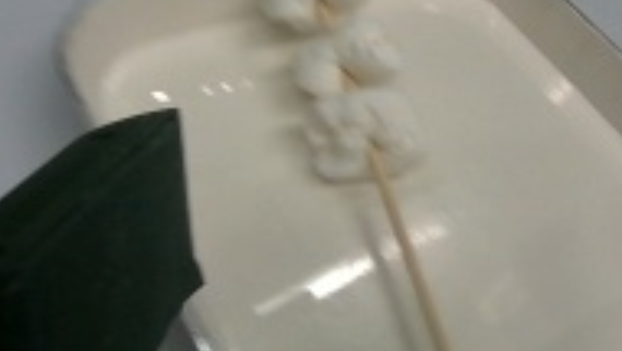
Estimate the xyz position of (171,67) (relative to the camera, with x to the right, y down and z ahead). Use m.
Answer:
(-0.037, -0.030, 0.200)

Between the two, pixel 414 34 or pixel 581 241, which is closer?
pixel 581 241

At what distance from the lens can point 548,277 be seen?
0.575 feet

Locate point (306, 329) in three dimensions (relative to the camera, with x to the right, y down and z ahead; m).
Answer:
(0.000, 0.033, 0.159)

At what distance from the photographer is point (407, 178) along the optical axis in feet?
0.620

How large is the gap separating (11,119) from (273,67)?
67 mm

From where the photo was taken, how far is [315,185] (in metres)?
0.183

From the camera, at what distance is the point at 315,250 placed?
17.1cm

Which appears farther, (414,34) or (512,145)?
(414,34)

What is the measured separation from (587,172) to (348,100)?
0.073 meters

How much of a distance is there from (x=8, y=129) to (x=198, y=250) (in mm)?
56

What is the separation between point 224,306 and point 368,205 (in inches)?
1.75

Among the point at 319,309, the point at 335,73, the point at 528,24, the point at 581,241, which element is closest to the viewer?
the point at 319,309

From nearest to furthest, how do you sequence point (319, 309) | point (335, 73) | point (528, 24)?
point (319, 309) < point (335, 73) < point (528, 24)

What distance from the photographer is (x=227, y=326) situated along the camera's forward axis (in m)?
0.157

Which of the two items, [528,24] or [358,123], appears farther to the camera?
[528,24]

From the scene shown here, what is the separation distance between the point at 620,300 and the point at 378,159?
0.237ft

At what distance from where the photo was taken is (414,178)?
0.189m

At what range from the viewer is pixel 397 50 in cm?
21.8

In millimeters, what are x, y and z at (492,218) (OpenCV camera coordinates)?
(48, 11, 184)

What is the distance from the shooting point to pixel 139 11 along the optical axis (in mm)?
196

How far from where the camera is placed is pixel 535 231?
0.184m

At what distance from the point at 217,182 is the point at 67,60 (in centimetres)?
4.4
